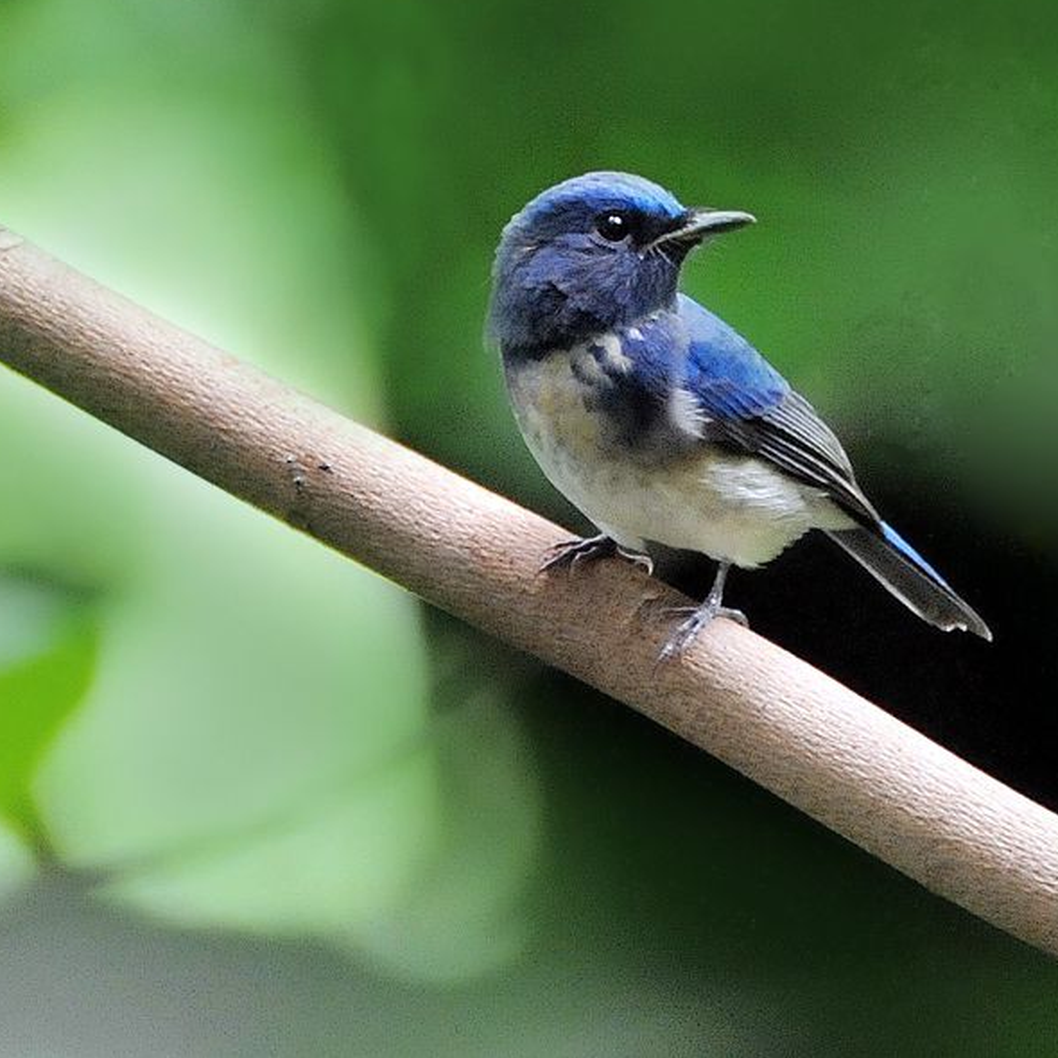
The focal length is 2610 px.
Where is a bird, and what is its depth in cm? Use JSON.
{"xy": [673, 404], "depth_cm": 41.1}
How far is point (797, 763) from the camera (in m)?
0.380
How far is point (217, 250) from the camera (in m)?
0.471
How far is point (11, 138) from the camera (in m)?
0.469
